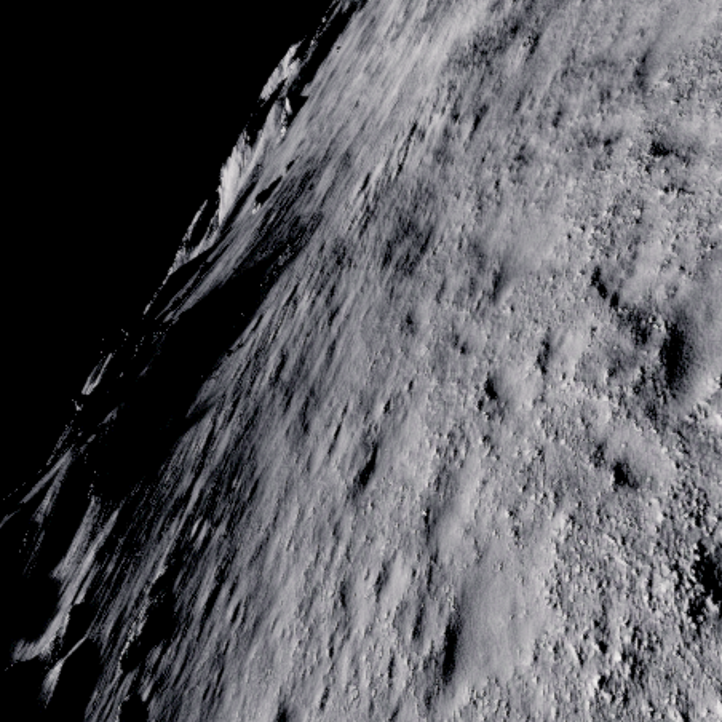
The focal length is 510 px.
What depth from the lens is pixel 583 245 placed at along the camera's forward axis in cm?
739

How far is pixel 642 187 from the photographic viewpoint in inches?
271

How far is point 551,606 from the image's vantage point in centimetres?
501

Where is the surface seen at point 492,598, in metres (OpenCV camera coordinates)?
(1.52, 2.72, 5.70)

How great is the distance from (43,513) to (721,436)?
39.5 meters

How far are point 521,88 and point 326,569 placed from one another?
38.5ft

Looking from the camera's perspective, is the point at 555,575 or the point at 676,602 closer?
the point at 676,602

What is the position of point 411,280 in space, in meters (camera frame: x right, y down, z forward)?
(1.26, -1.96, 12.38)

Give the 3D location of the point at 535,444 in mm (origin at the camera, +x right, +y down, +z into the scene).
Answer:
(2222, 1059, 6279)

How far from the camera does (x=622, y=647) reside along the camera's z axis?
13.9 feet

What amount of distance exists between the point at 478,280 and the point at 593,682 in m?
6.86

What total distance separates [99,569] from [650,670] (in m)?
23.9

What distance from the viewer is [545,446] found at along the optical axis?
6128 mm

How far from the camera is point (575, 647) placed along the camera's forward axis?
459 centimetres

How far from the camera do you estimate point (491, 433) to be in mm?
7119

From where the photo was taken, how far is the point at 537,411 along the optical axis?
21.5 feet

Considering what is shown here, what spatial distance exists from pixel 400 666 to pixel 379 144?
21853 millimetres

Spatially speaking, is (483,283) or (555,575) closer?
(555,575)

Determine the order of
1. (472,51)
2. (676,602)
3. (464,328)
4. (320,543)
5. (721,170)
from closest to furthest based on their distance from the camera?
(676,602)
(721,170)
(464,328)
(320,543)
(472,51)

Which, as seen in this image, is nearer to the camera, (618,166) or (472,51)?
(618,166)

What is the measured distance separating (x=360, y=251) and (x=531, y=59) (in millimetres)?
7354

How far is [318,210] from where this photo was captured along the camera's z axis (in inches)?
1072

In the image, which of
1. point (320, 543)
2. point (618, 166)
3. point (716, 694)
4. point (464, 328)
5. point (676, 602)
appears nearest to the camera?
point (716, 694)
